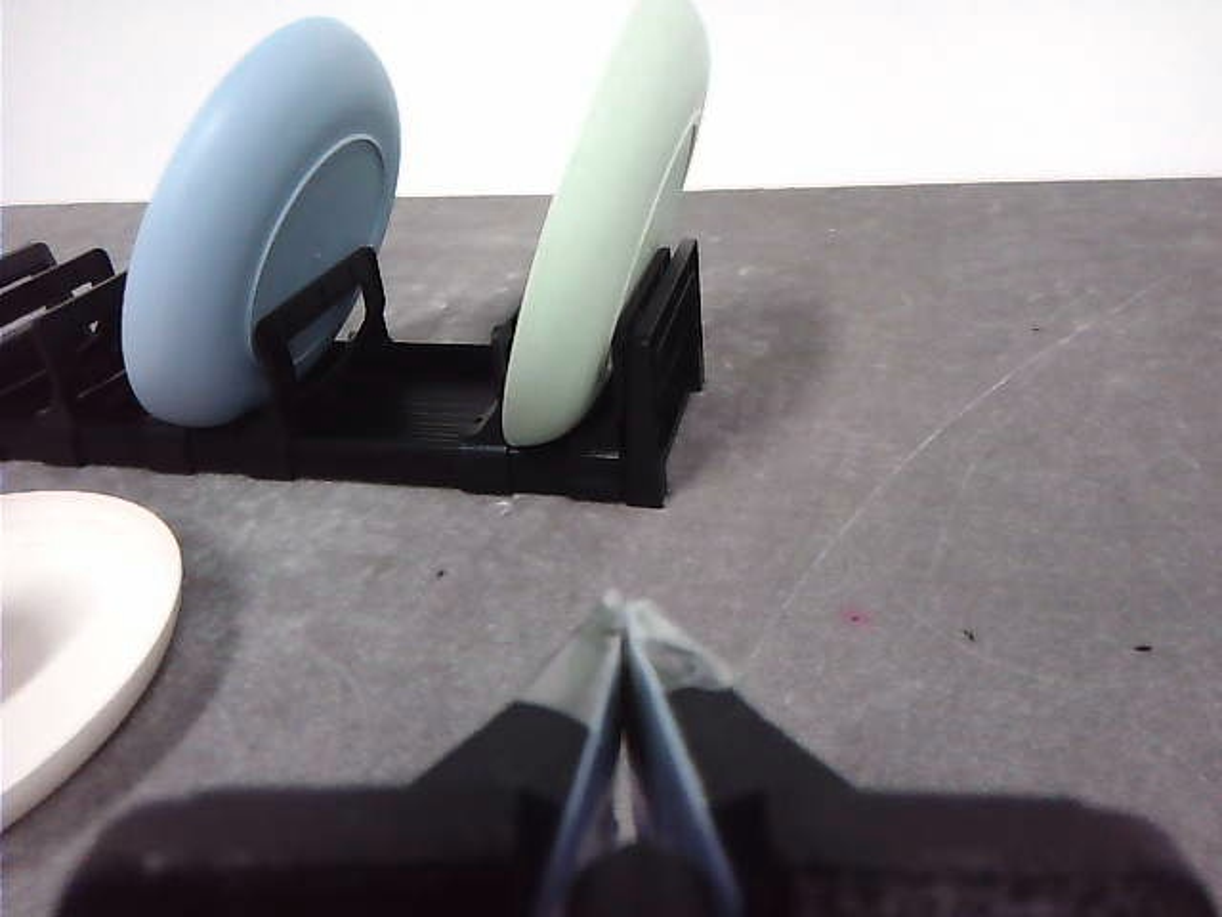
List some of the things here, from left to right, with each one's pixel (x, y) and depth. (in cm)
1. white plate: [90, 583], 33.7 cm
2. white plate: [289, 169], 34.0 cm
3. black dish rack: [379, 409], 45.2 cm
4. white plate: [615, 203], 28.2 cm

